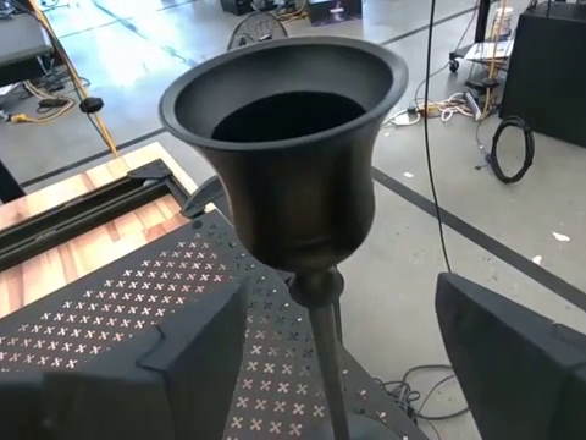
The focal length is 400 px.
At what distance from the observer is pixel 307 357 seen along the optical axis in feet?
0.807

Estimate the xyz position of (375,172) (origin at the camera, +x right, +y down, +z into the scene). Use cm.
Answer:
(41.6, -23.5, 198.1)

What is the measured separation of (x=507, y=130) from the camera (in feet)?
6.710

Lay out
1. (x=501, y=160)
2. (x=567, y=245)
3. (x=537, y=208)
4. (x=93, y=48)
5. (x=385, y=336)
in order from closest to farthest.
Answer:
(x=385, y=336)
(x=567, y=245)
(x=537, y=208)
(x=501, y=160)
(x=93, y=48)

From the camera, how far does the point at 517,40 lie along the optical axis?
1851 millimetres

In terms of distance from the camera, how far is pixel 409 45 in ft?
9.963

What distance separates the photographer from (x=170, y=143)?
8.313 feet

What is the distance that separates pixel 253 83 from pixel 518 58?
7.332 feet

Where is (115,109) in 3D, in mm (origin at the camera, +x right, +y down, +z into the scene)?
(-1328, -827, 3020)

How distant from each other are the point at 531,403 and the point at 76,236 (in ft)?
2.076

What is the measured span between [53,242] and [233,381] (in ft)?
1.925

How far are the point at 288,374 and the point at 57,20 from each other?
19.098 feet

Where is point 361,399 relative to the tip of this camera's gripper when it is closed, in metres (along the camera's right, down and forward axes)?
(0.024, 0.082, 0.113)

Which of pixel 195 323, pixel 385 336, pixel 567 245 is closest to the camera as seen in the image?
pixel 195 323

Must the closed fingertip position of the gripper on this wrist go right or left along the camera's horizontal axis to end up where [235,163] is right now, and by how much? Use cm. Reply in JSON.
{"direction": "left", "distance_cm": 2.6}

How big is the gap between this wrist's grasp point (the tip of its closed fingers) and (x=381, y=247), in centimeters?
154.9

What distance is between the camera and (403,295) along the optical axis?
4.685ft

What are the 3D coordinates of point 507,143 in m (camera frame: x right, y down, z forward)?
(1.088, -0.387, 1.962)

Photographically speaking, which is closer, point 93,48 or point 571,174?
point 571,174

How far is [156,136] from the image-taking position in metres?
2.607

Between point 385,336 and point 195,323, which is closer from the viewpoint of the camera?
point 195,323

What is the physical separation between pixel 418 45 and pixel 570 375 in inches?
133.08

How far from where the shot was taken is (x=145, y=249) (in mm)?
341

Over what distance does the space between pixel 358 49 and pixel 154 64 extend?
12.961ft

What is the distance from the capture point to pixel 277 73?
0.347 feet

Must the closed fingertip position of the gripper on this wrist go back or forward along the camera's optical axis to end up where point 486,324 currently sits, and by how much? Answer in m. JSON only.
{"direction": "back", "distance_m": 0.028}

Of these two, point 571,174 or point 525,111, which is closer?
point 571,174
